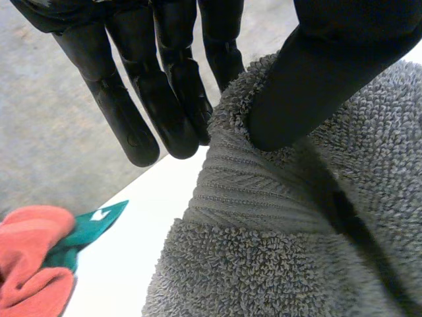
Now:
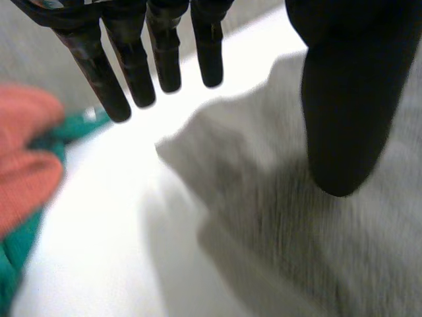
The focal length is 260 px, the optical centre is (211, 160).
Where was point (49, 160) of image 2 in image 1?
[61, 272]
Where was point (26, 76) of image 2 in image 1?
[43, 189]
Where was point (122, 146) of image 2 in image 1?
[122, 250]
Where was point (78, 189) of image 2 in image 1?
[85, 298]
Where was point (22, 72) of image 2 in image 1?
[39, 186]
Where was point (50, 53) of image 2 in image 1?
[62, 167]
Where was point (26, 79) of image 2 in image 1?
[43, 191]
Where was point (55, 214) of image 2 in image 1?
out of view
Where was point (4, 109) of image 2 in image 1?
[24, 231]
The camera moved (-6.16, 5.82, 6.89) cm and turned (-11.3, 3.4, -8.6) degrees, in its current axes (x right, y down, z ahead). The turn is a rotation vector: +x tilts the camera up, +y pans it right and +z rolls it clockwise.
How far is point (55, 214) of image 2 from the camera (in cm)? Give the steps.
Match in image 1: out of view, so can't triangulate
Estimated depth ≈ 29.3 cm
